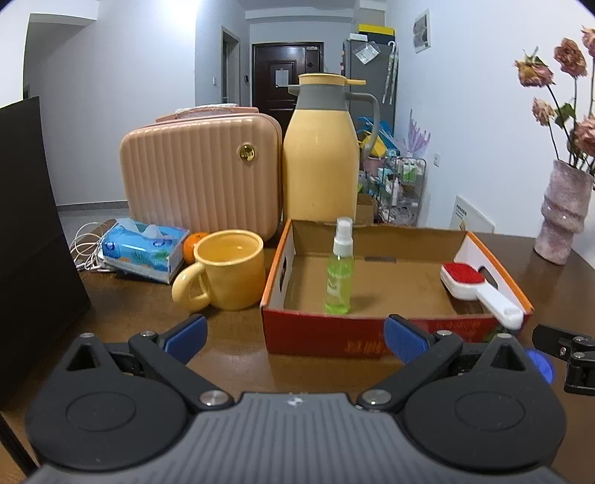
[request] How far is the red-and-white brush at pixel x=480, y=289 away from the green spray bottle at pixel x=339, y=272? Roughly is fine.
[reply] 188 mm
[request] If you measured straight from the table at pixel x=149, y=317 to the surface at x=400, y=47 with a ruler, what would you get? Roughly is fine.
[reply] 3028 mm
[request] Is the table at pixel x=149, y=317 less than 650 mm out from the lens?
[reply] yes
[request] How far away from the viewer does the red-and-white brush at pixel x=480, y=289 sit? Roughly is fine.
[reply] 297 mm
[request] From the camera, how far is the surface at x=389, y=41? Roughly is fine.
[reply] 2237 mm
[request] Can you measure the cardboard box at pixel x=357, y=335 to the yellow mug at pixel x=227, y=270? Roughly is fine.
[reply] 170 mm
